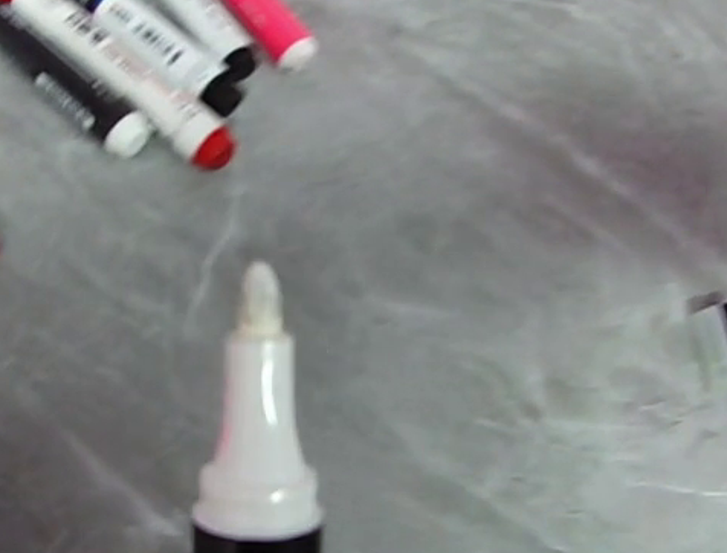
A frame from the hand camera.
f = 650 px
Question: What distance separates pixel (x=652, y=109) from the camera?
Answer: 29.2 centimetres

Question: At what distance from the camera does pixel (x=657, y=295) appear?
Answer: 25.1 centimetres

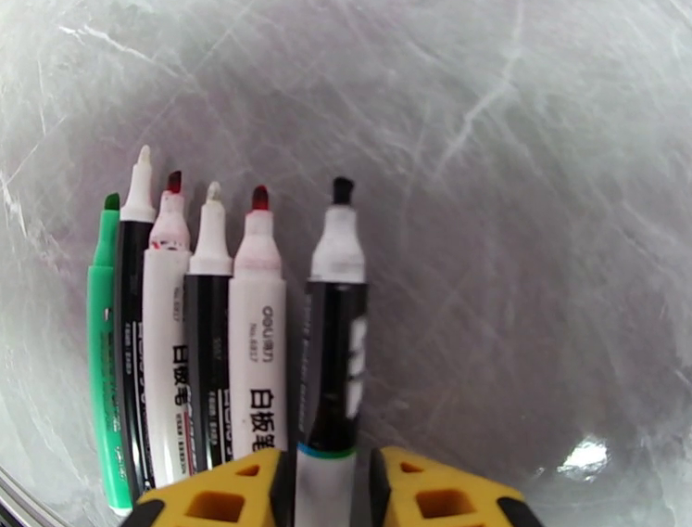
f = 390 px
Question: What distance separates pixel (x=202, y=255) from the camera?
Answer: 10.0 centimetres

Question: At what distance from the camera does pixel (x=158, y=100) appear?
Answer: 12.4 centimetres

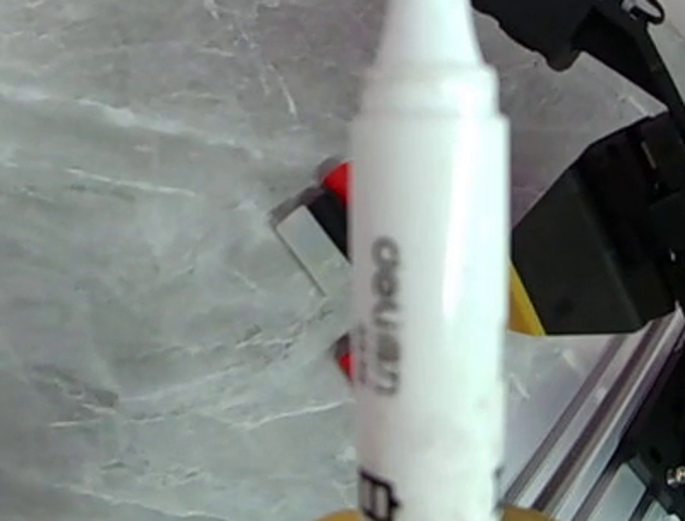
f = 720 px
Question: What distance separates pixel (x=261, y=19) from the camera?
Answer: 32.8 centimetres

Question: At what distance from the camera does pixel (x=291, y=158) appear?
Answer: 30.9 centimetres

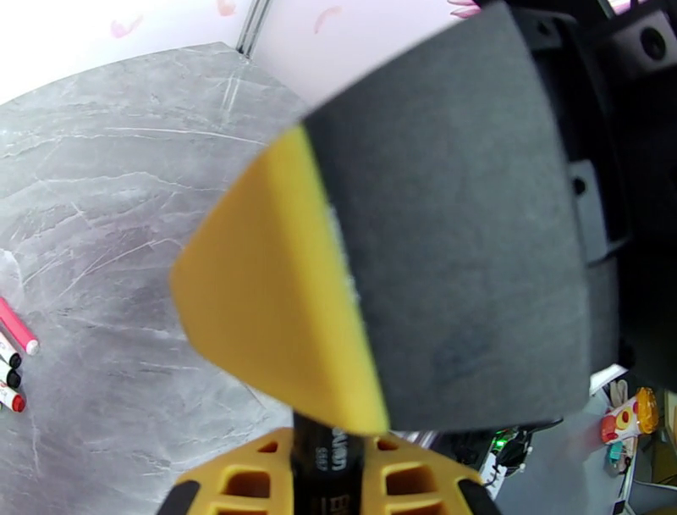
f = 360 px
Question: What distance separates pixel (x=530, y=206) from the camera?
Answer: 3.4 centimetres

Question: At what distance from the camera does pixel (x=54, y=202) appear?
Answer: 29.0 centimetres

